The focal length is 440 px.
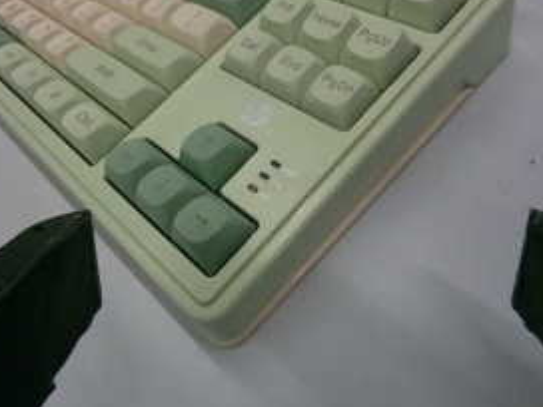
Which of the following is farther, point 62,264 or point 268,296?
point 268,296

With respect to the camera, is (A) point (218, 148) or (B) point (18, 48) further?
(B) point (18, 48)

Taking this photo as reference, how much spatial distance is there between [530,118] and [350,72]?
0.218 ft

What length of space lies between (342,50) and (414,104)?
0.093ft

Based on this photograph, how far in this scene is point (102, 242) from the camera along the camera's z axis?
6.11 inches

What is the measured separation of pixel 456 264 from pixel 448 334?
0.81 inches

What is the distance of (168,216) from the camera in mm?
121

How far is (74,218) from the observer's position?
0.278 feet

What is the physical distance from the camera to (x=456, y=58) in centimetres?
13.5

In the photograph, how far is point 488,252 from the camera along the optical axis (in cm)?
12.6

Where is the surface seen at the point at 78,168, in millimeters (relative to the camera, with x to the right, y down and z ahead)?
(-66, -12, 147)

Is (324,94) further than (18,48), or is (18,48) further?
(18,48)

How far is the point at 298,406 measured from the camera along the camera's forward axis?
0.376ft

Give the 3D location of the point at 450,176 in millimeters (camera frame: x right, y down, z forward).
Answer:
(58, -9, 141)

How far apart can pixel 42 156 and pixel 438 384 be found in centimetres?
14.7

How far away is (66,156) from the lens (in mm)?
151

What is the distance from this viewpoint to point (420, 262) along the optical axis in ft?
0.421

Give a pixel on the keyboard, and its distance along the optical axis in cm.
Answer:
[242,144], 13.2 cm
